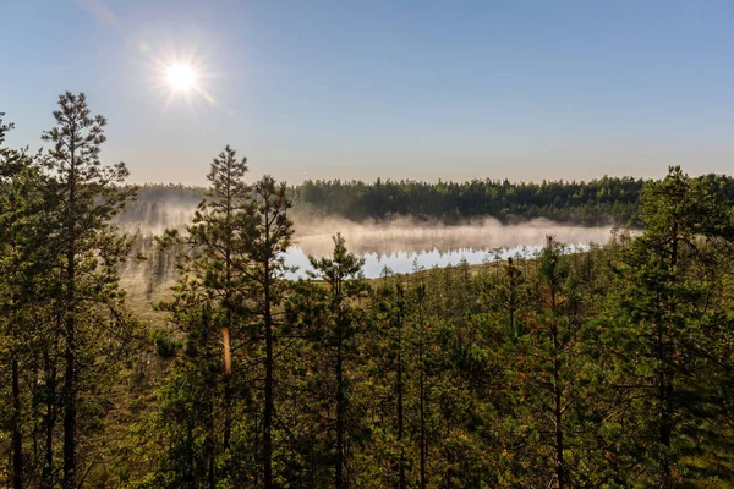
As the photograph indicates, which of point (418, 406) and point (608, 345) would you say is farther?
point (418, 406)

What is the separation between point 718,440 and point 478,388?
15159mm

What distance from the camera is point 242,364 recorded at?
14.3m

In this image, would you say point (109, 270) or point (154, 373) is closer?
point (109, 270)

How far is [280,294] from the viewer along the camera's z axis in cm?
1499

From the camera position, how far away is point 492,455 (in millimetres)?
21578

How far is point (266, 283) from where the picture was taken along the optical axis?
14.4m

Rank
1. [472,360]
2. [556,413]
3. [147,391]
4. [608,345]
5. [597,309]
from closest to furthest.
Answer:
1. [556,413]
2. [608,345]
3. [472,360]
4. [597,309]
5. [147,391]

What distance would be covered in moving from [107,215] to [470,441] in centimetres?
2523

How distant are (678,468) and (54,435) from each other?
26.2 meters

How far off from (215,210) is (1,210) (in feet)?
32.7

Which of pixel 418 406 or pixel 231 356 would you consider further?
pixel 418 406

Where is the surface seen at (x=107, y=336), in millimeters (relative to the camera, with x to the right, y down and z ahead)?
(-11708, 4160, 16688)

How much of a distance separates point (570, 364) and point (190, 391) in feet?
53.6

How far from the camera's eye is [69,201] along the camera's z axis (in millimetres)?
15836

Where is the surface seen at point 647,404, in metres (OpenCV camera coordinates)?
(13.05, 7.42, 17.22)

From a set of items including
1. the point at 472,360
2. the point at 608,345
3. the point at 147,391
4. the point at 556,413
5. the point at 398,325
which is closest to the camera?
the point at 556,413

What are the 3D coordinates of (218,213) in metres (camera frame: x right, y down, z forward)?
(-8.24, -1.73, 20.55)

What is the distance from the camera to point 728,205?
2183 cm

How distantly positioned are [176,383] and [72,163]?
1267cm

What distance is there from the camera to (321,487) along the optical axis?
90.1ft

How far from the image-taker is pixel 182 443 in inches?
920

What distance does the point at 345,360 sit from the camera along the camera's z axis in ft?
58.0
